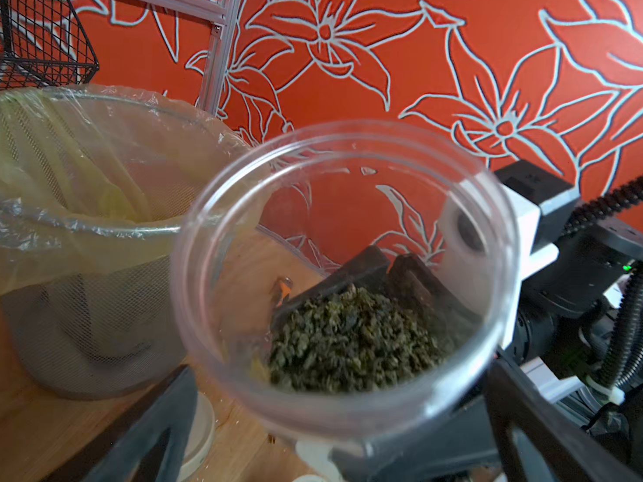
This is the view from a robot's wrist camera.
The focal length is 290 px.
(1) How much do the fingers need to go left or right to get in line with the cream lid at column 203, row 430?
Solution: Left: 14.6 cm.
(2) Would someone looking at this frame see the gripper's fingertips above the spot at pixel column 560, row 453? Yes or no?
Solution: Yes.
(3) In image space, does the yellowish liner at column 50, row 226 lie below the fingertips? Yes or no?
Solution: No.
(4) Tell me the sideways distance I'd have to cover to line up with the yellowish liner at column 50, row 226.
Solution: Left: 20.4 cm.
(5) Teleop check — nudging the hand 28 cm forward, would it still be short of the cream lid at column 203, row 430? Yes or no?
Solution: No.
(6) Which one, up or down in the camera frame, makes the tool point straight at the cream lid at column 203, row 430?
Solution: Down.
